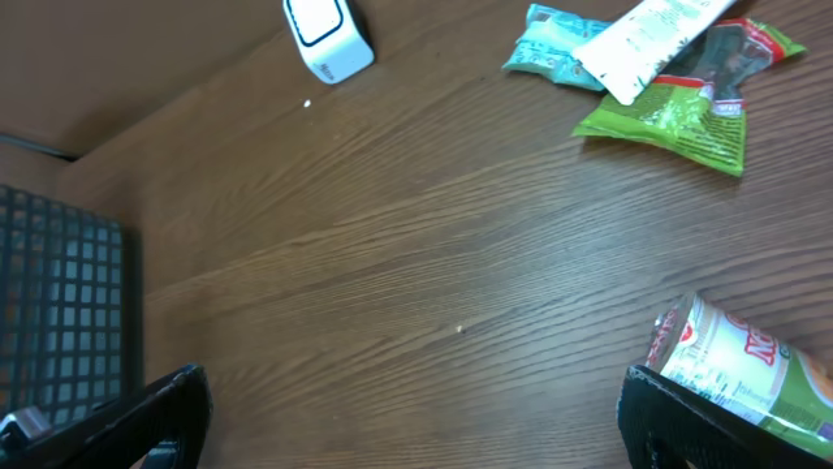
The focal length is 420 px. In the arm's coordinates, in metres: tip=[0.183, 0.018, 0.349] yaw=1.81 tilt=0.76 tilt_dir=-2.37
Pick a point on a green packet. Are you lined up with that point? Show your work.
Green packet: pixel (683, 117)
Where the gripper would land if it went straight down: (573, 336)
Offset right in the image ≈ 0.107 m
Offset up in the image ≈ 0.188 m
Image right, in the arm's axes = (cos(yaw), sin(yaw)) = (cos(1.81), sin(1.81)) = (-0.237, 0.972)
Image up, in the arm's axes = (-sin(yaw), cos(yaw)) = (-0.972, -0.237)
Move = offset right × image right + offset up × image up = 0.107 × (-0.237, 0.972) + 0.188 × (-0.972, -0.237) = (-0.208, 0.059) m
Target = tip + move = (0.183, 0.018) + (-0.208, 0.059) = (-0.025, 0.077) m
Length of the move = √((-0.208)² + 0.059²) = 0.216 m
Lined up (within 0.02 m)? 0.216 ≥ 0.02, so no
